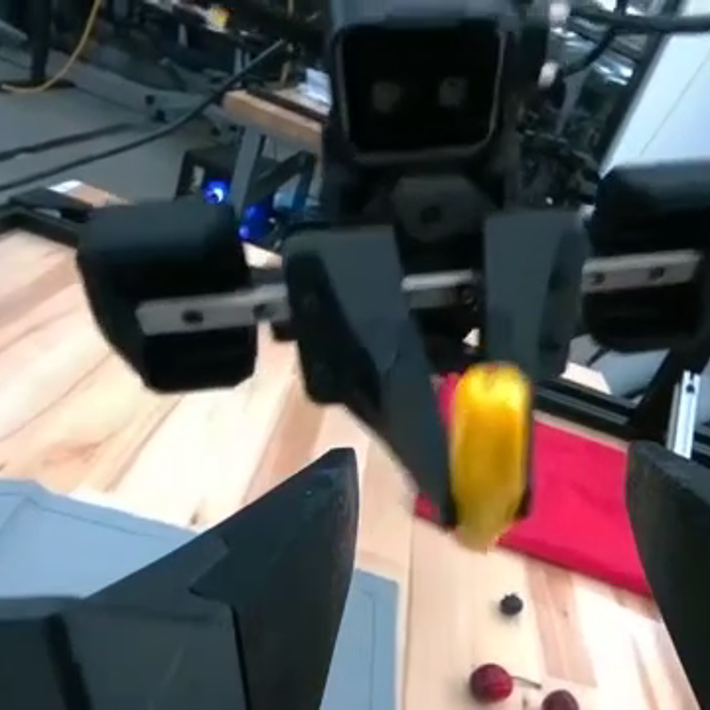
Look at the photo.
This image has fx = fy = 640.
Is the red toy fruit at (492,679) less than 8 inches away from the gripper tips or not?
no
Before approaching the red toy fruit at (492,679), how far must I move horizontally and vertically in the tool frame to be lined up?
right by 1.0 inches; down by 9.6 inches
